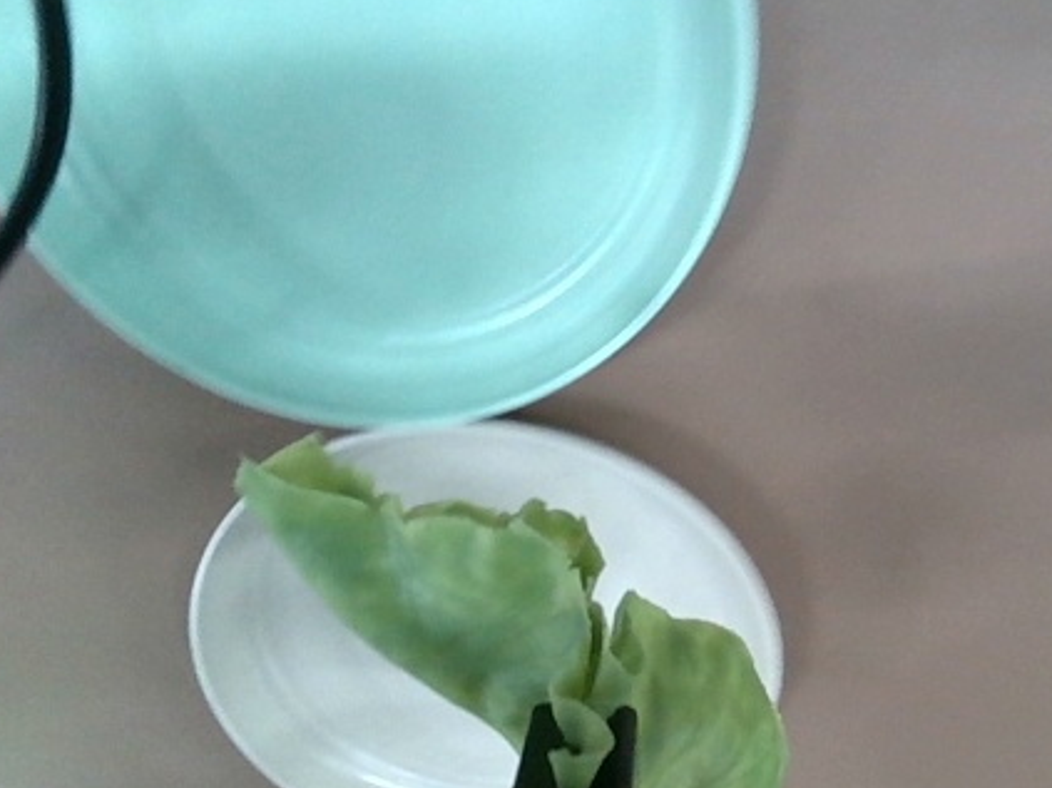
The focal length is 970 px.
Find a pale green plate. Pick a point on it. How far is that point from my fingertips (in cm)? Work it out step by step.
Where the fingertips would meet: pixel (584, 751), depth ≈ 16.4 cm
Pale green plate: pixel (344, 98), depth ≈ 25.3 cm
Forward = object depth - fingertip depth = 25.3 - 16.4 = 8.9 cm
Right of the fingertips ≈ -6.9 cm
Down from the fingertips ≈ -14.0 cm
Total distance = sqrt(forward^2 + right^2 + down^2) = sqrt(8.9^2 + (-6.9)^2 + (-14.0)^2) = 18.0 cm
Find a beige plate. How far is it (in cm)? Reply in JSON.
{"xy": [307, 669], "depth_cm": 34.3}
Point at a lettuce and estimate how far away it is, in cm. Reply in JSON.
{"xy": [491, 607], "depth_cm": 15.7}
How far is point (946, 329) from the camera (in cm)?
28.9
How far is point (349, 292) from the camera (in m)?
0.275
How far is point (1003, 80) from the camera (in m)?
0.255
